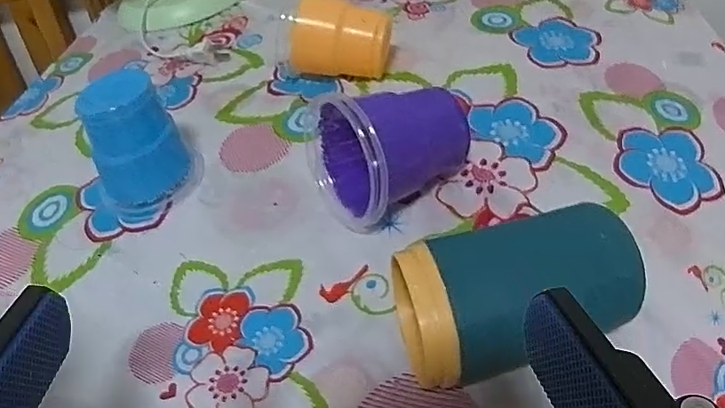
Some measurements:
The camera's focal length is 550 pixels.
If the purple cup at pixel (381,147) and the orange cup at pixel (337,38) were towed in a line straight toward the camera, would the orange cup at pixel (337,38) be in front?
no

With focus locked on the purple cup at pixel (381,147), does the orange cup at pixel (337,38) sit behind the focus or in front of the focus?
behind the focus

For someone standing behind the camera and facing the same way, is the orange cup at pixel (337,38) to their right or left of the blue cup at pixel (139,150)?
right

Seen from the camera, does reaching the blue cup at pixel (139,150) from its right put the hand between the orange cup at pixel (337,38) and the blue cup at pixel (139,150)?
yes

